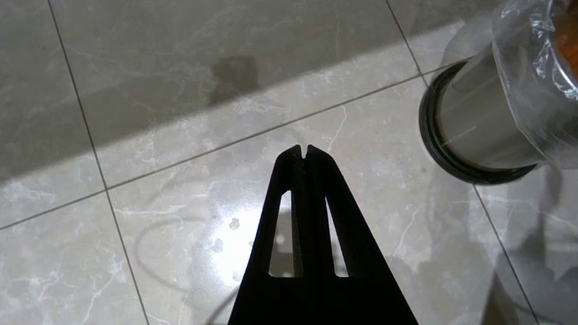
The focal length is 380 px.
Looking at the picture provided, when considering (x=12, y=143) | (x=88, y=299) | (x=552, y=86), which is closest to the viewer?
(x=552, y=86)

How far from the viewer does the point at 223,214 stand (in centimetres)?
65.5

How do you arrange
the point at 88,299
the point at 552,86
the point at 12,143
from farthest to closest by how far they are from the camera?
the point at 12,143 → the point at 88,299 → the point at 552,86

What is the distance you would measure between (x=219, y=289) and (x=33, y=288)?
311 millimetres

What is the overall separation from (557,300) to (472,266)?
153 millimetres

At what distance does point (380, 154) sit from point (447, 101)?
138mm

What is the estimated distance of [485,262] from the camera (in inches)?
26.19

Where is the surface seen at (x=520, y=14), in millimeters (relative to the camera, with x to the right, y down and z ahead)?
(249, -159, 433)

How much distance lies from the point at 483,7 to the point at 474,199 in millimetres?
381

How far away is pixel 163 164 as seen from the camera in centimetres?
66.9

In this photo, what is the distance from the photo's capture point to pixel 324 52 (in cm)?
74.0

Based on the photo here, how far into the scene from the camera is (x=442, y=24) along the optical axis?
2.513ft

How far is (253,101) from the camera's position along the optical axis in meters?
0.709

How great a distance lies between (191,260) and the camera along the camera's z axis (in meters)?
0.633

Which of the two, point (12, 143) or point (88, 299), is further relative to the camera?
point (12, 143)

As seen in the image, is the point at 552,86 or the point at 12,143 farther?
the point at 12,143

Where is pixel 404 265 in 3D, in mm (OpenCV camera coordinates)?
(195, 175, 656)

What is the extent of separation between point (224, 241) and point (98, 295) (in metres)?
0.225

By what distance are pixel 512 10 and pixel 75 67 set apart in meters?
0.694

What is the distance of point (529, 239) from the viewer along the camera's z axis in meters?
0.678

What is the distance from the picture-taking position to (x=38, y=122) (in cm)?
67.2

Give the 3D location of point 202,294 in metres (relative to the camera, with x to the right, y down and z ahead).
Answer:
(-0.145, 0.218, 0.622)

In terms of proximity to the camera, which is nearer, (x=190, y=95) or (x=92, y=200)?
(x=92, y=200)
